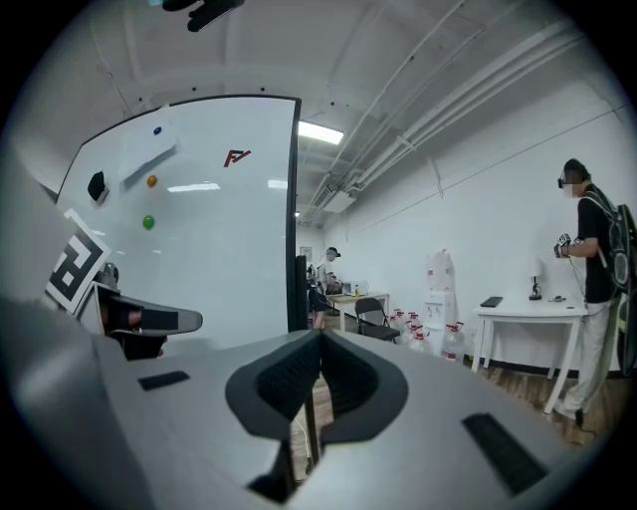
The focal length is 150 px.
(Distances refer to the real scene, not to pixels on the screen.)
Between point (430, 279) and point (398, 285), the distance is 0.77 meters.
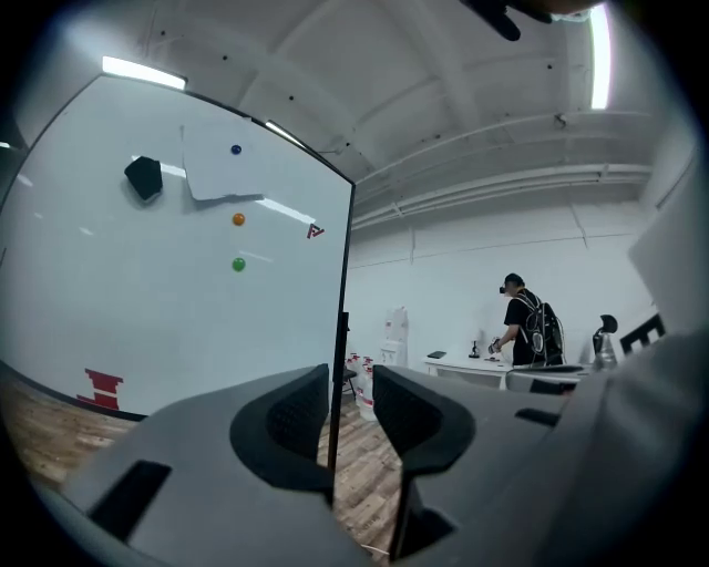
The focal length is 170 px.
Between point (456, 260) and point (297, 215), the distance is 2.47 meters.
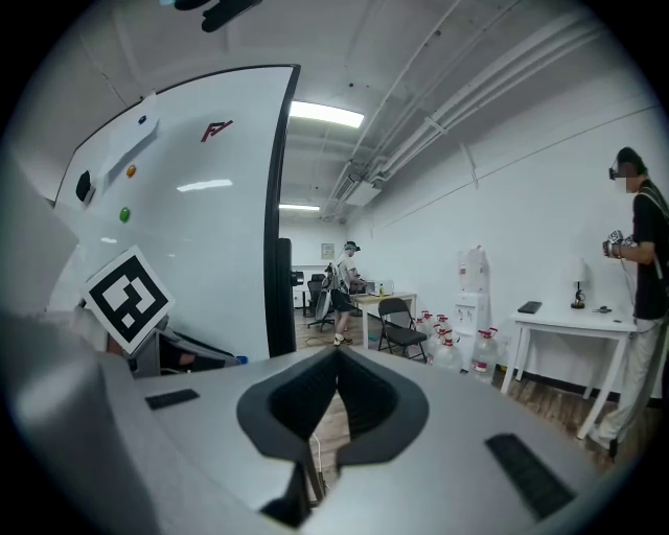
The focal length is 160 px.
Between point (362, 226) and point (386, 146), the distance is 2.48 meters.
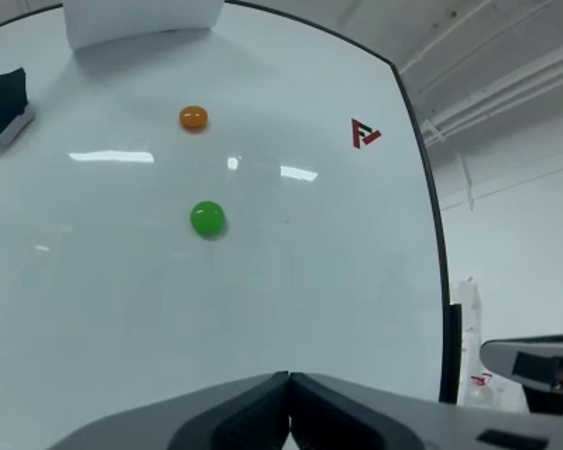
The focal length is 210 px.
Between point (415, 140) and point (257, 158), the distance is 0.33 meters.
